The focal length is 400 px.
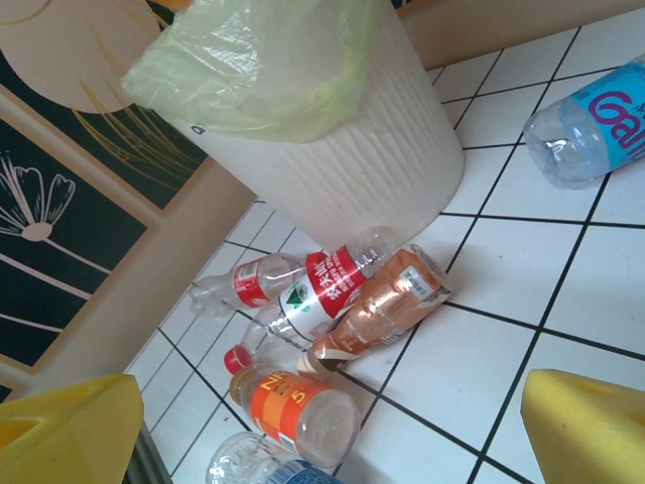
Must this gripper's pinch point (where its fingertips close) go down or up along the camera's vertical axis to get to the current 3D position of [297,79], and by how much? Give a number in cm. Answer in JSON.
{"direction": "up", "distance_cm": 15.2}

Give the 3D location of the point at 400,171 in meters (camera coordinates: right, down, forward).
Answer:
(0.077, -0.073, 0.389)

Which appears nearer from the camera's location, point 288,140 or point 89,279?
point 288,140

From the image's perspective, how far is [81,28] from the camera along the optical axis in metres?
0.673

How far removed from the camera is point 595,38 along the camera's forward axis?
1.477ft

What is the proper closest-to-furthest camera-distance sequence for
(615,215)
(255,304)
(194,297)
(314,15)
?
(314,15), (615,215), (255,304), (194,297)

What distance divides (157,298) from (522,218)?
67.9 centimetres

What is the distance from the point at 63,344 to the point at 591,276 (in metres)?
0.793

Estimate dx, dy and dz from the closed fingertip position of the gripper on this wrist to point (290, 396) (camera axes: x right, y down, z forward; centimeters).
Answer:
(-2.8, 8.7, 22.9)

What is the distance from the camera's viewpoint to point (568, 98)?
0.314 meters

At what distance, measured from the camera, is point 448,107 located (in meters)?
0.557

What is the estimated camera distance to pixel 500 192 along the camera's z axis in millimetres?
400

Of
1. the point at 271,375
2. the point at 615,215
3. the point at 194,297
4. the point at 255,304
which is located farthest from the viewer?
the point at 194,297

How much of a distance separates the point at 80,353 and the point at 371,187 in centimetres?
64.3

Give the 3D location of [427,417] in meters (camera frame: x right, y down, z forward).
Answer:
(0.081, 0.132, 0.305)

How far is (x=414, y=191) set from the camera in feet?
1.334

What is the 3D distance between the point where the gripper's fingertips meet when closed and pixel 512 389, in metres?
0.237

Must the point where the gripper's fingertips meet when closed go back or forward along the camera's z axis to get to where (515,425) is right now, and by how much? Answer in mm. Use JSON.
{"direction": "forward", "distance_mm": 171}

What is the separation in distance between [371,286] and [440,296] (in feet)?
0.191

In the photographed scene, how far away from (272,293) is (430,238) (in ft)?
0.653

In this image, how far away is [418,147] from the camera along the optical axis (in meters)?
0.390

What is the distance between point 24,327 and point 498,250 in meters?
0.744

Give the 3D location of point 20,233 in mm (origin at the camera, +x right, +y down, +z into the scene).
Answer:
(-498, -21, 651)

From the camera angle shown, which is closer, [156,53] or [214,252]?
[156,53]

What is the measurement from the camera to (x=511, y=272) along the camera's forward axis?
33.6cm

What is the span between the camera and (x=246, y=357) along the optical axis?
444 mm
